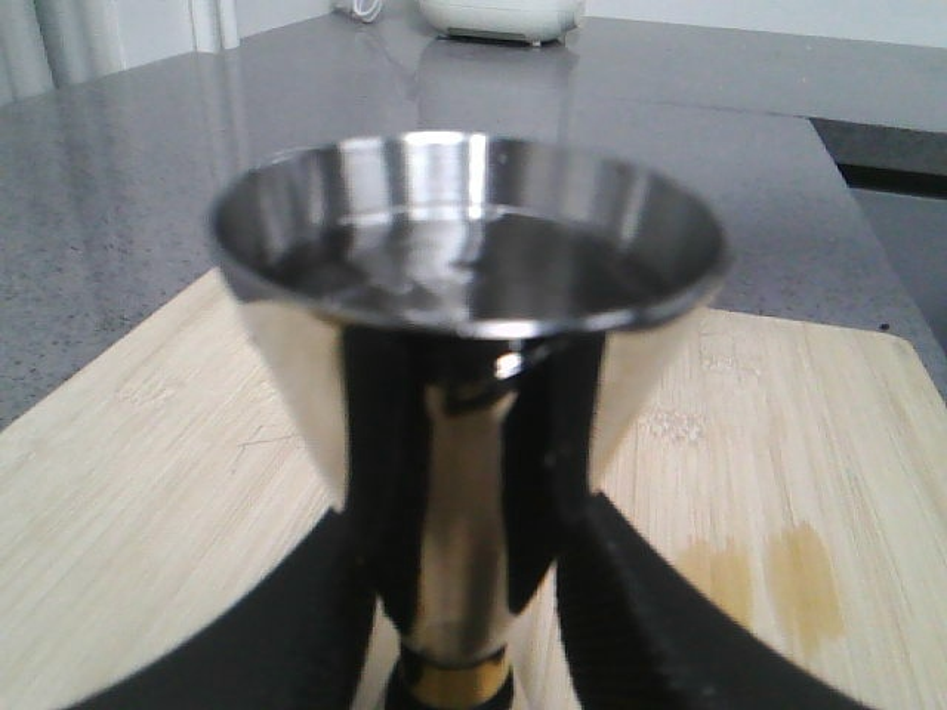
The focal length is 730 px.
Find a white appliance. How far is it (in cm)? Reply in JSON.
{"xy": [521, 21], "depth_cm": 89.9}
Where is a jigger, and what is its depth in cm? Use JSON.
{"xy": [446, 292], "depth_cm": 8.9}
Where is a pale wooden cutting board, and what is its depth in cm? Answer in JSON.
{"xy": [780, 465], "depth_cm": 21.4}
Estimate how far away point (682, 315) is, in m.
0.062
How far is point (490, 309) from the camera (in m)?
0.088
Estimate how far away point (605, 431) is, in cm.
6.8
